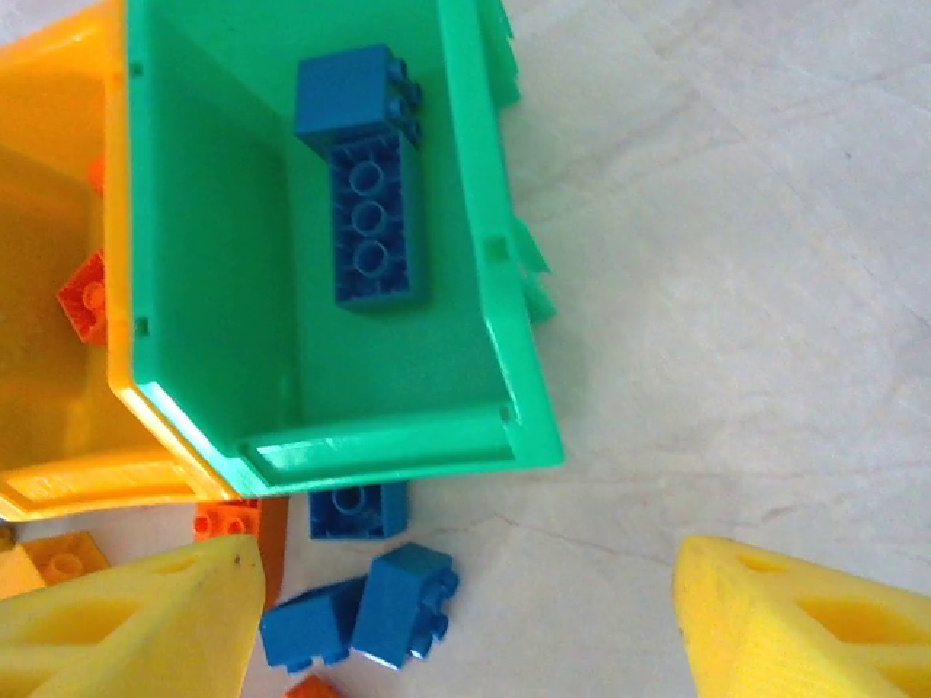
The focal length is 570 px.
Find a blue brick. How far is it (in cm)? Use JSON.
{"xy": [409, 585], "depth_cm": 18.8}
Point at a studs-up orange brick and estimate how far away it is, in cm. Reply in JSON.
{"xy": [256, 516], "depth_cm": 22.4}
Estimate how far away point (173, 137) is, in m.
0.192
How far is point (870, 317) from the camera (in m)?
0.182
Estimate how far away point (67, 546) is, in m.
0.261
